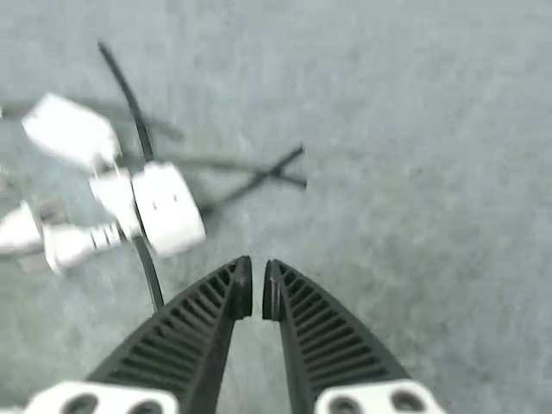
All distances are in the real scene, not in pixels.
The distance from the spot at (263,330) to the spot at (481,138) is 20.1 centimeters.
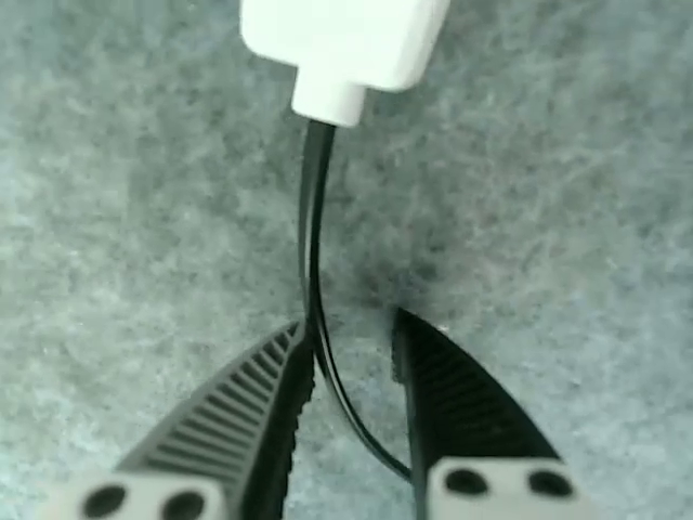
The distance from the spot at (435,50) to the spot at (218,326) is 9.3 centimeters.
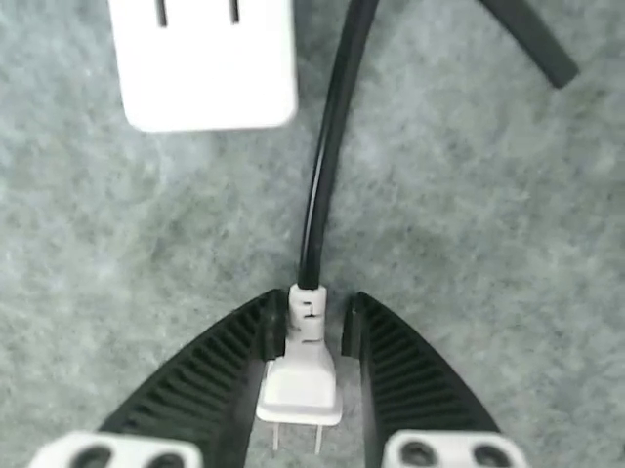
The distance from the spot at (162,201) to the spot at (352,172) is 4.7 centimeters.
